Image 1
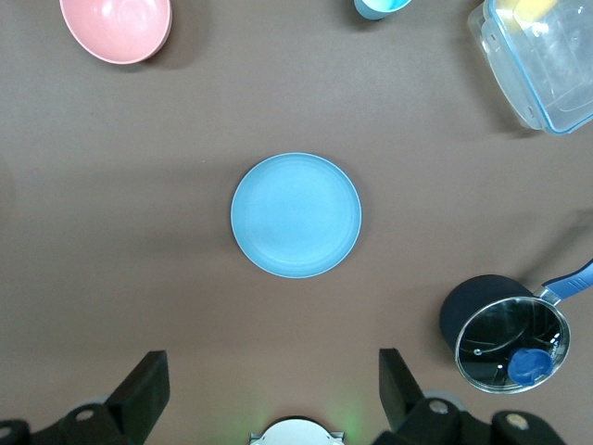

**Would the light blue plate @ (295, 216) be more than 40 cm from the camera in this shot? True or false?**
True

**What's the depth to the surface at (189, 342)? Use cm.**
64.8 cm

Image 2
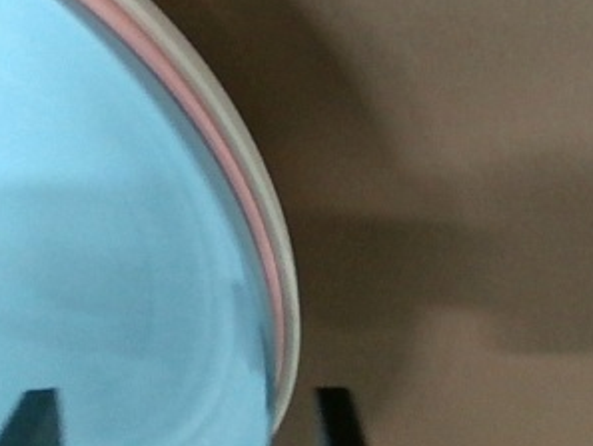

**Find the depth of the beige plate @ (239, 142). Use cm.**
15.0 cm

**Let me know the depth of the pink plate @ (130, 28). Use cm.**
13.8 cm

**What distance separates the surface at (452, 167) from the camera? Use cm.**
17.7 cm

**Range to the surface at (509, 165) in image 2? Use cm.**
17.2 cm

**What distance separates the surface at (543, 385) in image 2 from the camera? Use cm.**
20.3 cm

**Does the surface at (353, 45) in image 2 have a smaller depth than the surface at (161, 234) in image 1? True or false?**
True

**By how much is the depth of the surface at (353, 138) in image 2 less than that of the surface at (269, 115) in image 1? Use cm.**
35.5 cm

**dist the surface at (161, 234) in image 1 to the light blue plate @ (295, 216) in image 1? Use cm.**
22.3 cm

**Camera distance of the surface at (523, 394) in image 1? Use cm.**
66.7 cm

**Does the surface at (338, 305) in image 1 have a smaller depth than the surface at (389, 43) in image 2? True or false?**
False

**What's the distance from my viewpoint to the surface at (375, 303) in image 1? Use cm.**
62.0 cm

